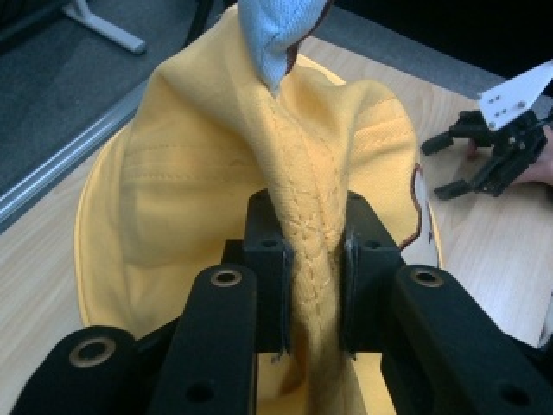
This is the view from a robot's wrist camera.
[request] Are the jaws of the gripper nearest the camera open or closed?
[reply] Closed on the fabric
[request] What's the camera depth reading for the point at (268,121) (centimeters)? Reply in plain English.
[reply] Looks like 9.0 cm.
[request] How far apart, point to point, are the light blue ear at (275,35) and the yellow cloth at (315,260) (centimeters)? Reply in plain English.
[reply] About 5.4 cm, straight-line.
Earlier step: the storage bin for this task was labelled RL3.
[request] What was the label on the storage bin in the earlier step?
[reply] The storage bin was labelled RL3.
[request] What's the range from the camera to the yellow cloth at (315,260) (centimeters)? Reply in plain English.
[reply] That's 8.6 cm.
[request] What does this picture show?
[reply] It shows a black gripper holding a folded section of yellow stitched fabric over a pale wooden-looking table.
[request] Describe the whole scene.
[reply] A black gripper pinches a fold of a yellow fabric item with a light blue piece at the top, above a light wood-coloured table. On the right, part of another black device with a white plate is visible, along with a bit of someone's hand. Grey flooring shows beyond the table's edge.
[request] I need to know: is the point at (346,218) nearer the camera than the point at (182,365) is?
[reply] Nope
